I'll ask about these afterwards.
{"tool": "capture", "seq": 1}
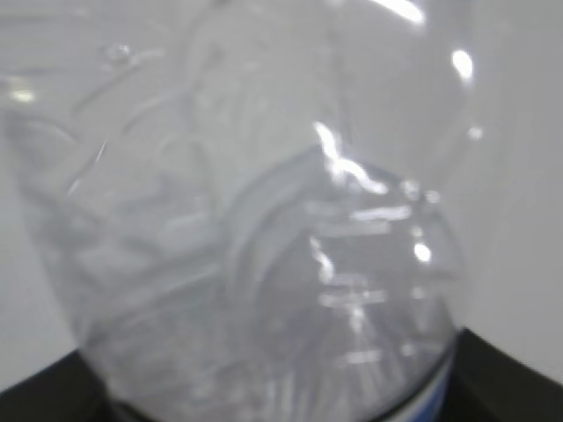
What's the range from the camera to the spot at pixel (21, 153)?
~26.0 cm
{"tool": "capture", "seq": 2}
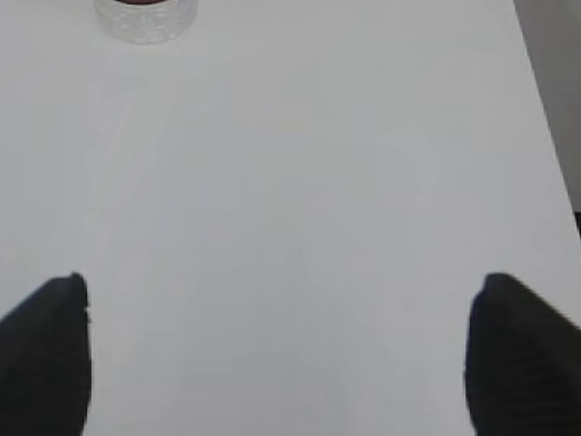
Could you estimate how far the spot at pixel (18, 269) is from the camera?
~36.8 cm
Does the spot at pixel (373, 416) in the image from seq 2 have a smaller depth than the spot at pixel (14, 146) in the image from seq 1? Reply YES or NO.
NO
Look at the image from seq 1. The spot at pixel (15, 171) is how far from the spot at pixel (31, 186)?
~1.3 cm
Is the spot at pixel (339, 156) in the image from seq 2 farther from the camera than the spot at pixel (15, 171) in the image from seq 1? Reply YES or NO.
YES
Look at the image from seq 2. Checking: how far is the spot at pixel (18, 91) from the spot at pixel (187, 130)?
~10.2 cm
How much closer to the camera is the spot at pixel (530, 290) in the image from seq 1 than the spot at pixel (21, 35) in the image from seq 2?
16.6 cm
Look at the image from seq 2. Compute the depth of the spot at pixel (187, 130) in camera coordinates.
~42.4 cm
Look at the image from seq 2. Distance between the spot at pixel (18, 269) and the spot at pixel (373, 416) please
~18.5 cm
